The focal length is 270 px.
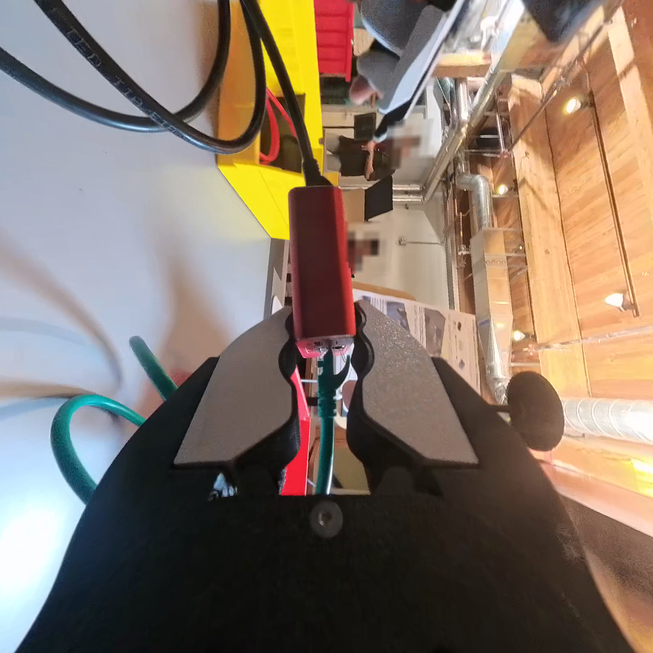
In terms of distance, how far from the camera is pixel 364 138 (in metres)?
3.157

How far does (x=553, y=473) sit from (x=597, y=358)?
1.204m

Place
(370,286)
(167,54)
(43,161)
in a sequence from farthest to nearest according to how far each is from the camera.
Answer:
1. (370,286)
2. (167,54)
3. (43,161)

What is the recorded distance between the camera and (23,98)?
0.401 feet

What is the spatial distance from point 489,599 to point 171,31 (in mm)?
370

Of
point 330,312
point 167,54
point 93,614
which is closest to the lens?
point 93,614

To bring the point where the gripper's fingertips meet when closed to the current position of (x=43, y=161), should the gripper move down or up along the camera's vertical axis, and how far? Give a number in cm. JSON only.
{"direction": "up", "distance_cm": 7.1}

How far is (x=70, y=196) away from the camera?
5.74 inches

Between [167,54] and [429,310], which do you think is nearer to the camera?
[167,54]

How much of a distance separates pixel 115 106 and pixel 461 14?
0.258 m

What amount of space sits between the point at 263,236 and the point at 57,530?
0.466 meters

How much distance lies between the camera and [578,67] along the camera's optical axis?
117.60 inches

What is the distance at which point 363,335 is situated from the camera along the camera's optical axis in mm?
104

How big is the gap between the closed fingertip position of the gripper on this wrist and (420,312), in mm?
626

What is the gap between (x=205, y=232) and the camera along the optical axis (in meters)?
0.296

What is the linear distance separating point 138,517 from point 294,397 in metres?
0.041

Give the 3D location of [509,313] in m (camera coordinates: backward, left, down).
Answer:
(-3.212, -2.143, -0.158)

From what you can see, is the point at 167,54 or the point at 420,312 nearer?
the point at 167,54

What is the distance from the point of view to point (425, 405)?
0.250 ft

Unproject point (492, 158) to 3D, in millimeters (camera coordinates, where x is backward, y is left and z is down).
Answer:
(-4501, -2735, -2757)

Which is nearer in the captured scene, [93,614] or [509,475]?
[93,614]

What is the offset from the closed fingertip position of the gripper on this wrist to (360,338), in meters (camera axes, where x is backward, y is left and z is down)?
(0.041, -0.013, 0.013)

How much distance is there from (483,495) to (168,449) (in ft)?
0.232

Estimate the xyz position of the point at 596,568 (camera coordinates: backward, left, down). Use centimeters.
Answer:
(-223.8, -220.5, 197.7)

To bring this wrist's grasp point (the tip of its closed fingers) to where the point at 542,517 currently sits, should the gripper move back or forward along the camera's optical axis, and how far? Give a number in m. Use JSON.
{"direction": "back", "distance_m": 0.091}

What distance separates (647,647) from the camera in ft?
6.309

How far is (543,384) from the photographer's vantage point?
4.463 ft
